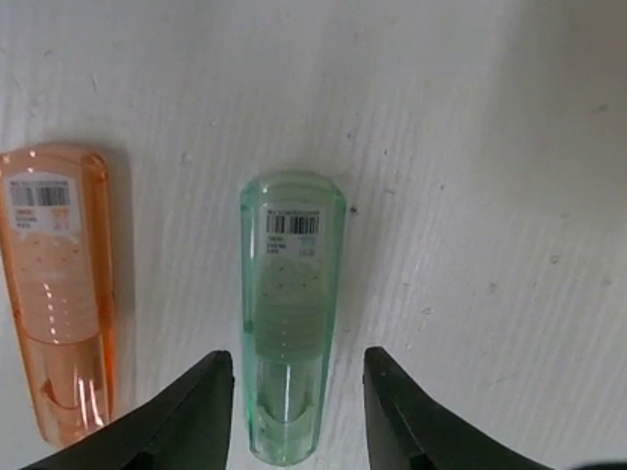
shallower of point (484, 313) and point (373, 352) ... point (373, 352)
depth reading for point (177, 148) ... 155 mm
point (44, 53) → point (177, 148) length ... 37 mm
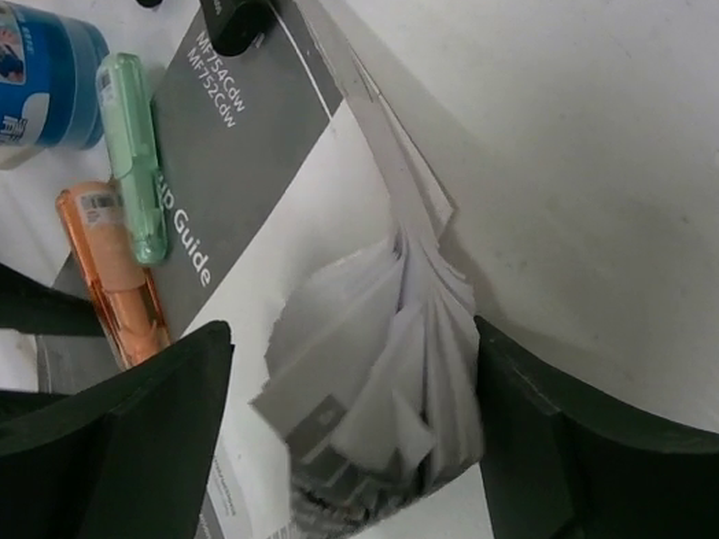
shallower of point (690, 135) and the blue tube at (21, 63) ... point (690, 135)
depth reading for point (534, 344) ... 140 mm
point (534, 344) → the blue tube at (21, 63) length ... 231 mm
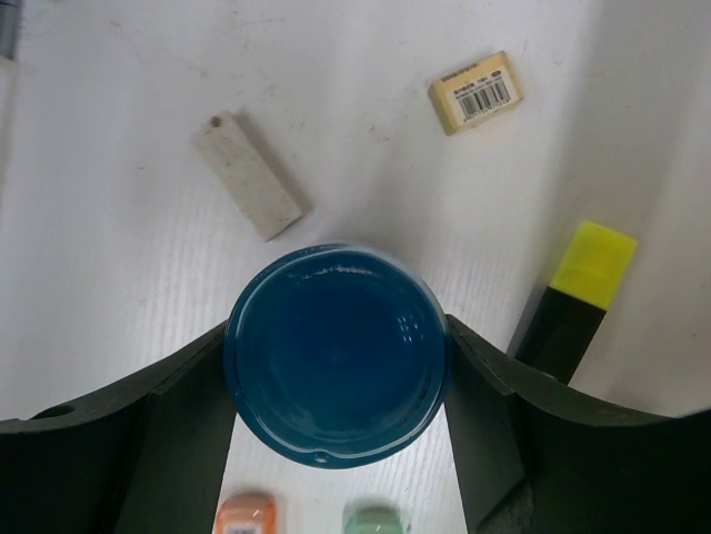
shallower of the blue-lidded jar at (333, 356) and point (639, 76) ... the blue-lidded jar at (333, 356)
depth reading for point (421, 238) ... 196 mm
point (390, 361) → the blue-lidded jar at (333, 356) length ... 16 mm
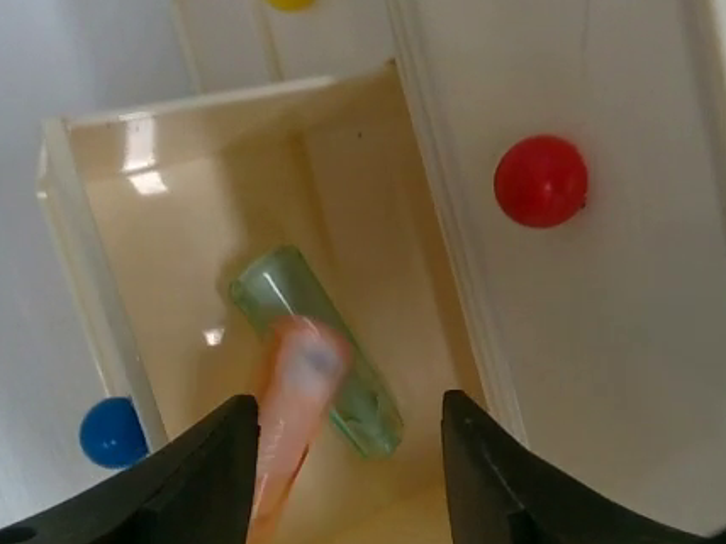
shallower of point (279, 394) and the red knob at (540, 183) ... the red knob at (540, 183)
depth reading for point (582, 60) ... 128 mm
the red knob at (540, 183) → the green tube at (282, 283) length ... 108 mm
